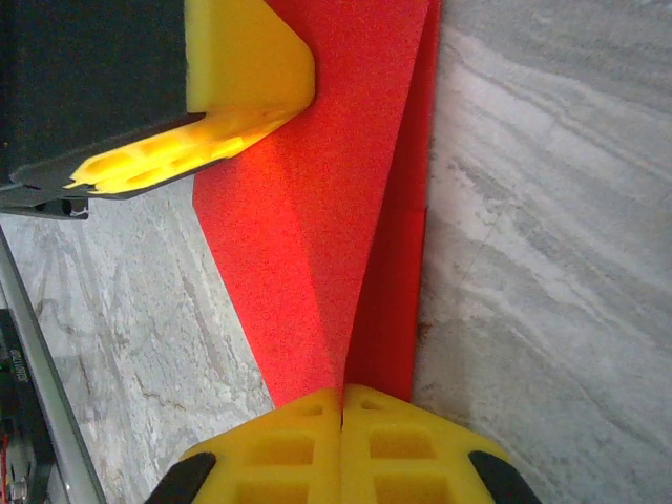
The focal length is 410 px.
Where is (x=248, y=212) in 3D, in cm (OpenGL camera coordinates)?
(-2.7, 1.2, -12.6)

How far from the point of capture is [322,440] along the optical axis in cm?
6.8

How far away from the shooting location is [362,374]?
0.308ft

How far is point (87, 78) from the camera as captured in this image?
7.7 centimetres

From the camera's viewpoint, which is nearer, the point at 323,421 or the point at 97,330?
the point at 323,421

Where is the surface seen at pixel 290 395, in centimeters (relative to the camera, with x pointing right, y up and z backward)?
(-1.3, -3.8, -11.0)

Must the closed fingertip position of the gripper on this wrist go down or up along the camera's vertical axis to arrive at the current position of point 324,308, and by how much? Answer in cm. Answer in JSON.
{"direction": "up", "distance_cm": 2.1}

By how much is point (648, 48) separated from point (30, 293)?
40.5 cm

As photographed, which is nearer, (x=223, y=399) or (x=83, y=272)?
(x=223, y=399)

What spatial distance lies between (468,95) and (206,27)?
55 millimetres

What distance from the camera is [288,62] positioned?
0.099m

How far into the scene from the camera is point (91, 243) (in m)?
0.232

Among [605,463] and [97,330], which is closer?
[605,463]

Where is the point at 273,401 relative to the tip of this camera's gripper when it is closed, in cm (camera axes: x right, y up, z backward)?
(-1.9, -0.6, -2.1)

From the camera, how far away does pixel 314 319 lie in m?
0.106

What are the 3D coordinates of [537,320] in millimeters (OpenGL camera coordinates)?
(35, -12, -72)

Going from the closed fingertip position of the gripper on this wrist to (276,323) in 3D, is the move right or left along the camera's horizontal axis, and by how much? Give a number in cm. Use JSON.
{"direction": "left", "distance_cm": 1.8}

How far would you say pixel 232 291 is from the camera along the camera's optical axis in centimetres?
13.0

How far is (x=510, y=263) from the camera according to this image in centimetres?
7.5

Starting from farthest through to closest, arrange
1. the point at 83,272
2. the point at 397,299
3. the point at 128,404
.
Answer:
the point at 83,272 → the point at 128,404 → the point at 397,299

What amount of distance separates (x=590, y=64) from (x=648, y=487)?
0.218 feet

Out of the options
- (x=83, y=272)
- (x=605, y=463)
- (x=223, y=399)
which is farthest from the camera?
(x=83, y=272)

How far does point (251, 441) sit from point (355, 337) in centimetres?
3.5

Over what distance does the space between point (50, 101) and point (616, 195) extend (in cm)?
10.1

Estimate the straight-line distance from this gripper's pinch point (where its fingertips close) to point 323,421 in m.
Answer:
0.020

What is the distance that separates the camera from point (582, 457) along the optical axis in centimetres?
6.6

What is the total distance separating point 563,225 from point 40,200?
0.112 m
